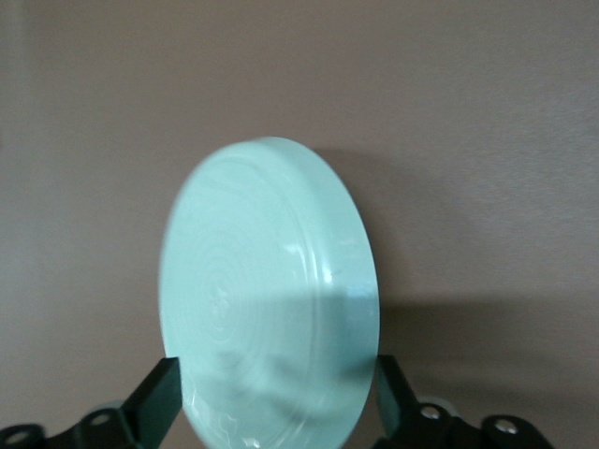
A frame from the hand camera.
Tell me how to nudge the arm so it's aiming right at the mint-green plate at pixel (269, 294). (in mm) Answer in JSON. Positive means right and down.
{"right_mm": -6, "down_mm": -30}
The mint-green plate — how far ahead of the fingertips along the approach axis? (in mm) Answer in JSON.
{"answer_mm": 12}
